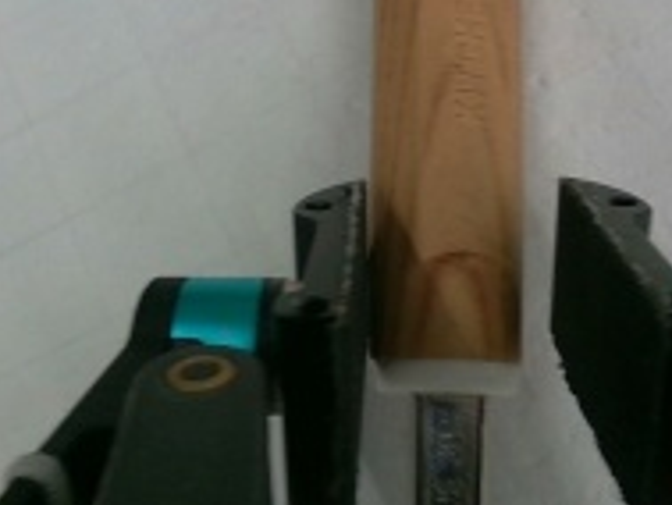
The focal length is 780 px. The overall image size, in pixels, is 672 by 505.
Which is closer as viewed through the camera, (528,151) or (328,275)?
(328,275)

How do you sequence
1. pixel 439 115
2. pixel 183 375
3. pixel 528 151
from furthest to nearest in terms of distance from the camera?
pixel 528 151
pixel 439 115
pixel 183 375

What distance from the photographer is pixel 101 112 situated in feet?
0.452

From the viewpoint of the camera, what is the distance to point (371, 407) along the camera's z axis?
0.396 feet

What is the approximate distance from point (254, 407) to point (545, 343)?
0.066 metres

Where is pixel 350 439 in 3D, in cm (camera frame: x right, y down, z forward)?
(0.2, 1.9, 7.9)

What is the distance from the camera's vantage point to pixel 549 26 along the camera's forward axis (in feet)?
0.410

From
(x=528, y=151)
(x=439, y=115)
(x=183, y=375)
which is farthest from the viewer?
(x=528, y=151)

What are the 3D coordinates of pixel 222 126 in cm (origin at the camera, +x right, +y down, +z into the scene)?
(-1.9, -2.2, 13.3)

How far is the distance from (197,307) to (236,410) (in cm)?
1.8

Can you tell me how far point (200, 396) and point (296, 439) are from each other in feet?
0.042

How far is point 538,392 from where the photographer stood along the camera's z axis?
11.6cm

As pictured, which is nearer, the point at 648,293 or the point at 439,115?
the point at 648,293

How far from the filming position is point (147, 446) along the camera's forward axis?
60mm

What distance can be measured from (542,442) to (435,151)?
0.162 ft

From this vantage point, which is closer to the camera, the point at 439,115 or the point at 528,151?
the point at 439,115

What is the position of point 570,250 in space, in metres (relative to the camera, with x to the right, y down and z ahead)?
(0.028, 0.000, 0.091)

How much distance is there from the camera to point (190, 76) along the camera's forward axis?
136 mm

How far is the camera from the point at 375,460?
4.70 inches

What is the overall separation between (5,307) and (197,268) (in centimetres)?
3.4

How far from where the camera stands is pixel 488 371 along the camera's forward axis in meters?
0.101

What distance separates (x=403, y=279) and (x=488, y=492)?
40 millimetres

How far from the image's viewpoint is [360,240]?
0.089m
